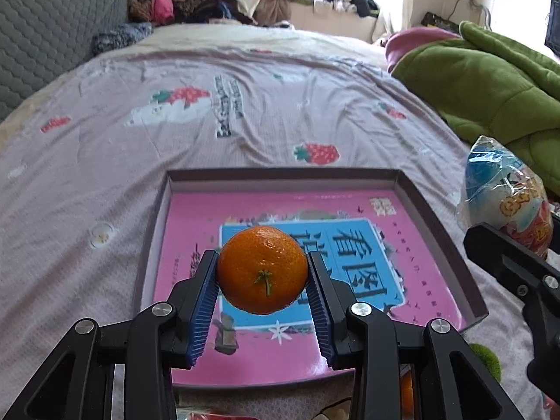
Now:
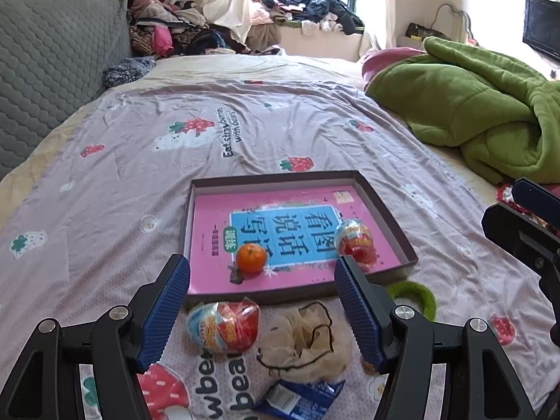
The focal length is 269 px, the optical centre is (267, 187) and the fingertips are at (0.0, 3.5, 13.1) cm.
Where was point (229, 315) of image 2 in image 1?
out of view
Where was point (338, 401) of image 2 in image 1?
out of view
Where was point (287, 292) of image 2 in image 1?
[309, 384]
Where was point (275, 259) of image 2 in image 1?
[289, 311]
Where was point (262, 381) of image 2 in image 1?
out of view
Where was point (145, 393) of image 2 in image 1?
out of view
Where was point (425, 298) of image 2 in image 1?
[489, 369]
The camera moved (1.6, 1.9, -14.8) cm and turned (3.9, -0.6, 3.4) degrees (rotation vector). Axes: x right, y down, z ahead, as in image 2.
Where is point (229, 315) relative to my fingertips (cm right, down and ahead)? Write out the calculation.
Same point in image 1: out of view, so can't triangulate
Depth by eye ≈ 23.5 cm
Right of the camera ≈ -3.6 cm
Down from the camera ≈ 12.3 cm
Offset = (right, down, depth) - fingertips = (-3.6, 12.3, 23.5) - (0.0, 3.5, 13.1) = (-3.6, 8.8, 10.4) cm
Would the fingertips close on that exact spot? no
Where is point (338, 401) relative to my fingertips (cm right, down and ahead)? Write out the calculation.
Same point in image 1: out of view, so can't triangulate
Depth by eye ≈ 19.5 cm
Right of the camera ≈ 7.0 cm
Down from the camera ≈ 21.2 cm
Offset = (right, down, depth) - fingertips = (7.0, 21.2, 19.5) - (0.0, 3.5, 13.1) = (7.0, 17.7, 6.4) cm
Would the fingertips close on that exact spot? no
